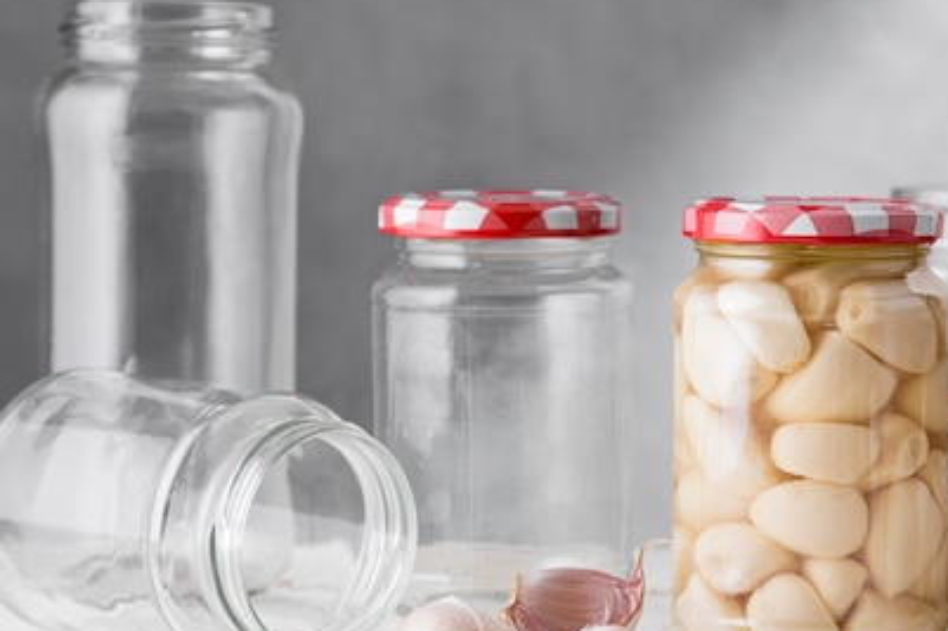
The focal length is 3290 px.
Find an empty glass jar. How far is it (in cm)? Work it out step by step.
Location: (507, 384)
Opposite edges: (492, 190), (507, 596)
Size in the image = sqrt((507 - 492)^2 + (596 - 190)^2) = 406 px
Real size ≈ 11.8 cm
Distance from the camera = focal length * real size / size in the image = 3290 * 11.8 / 406 = 95.6 cm
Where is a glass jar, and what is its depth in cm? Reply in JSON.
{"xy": [812, 440], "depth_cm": 84.1}
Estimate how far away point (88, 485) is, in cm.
91.9
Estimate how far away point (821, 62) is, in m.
1.219
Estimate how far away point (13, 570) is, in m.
0.923
